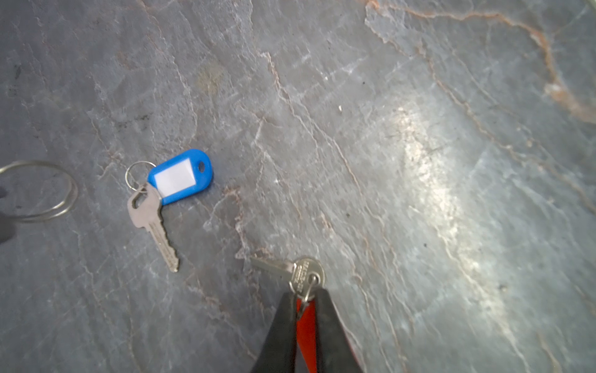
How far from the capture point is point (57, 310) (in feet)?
0.428

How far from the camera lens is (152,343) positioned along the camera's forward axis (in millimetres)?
115

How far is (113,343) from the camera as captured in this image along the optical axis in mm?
120

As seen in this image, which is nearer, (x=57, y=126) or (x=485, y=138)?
(x=485, y=138)

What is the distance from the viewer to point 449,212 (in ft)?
0.314

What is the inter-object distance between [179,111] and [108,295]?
0.112m

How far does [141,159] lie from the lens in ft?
0.441

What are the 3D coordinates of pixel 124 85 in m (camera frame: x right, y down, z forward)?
(-0.124, -0.064, 0.146)

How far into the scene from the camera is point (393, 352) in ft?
0.302

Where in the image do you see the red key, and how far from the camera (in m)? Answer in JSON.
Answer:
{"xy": [302, 274], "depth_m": 0.103}

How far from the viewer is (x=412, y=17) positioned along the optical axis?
0.113m

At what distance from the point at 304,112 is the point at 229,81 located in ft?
0.174

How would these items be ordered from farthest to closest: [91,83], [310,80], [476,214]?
[91,83] > [310,80] > [476,214]

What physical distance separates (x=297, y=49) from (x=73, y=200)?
17.4 centimetres

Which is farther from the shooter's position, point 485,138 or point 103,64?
point 103,64

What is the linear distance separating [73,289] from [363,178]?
0.187 metres

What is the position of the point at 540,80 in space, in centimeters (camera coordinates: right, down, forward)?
(11.0, -4.5, 9.7)

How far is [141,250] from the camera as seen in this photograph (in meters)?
0.125
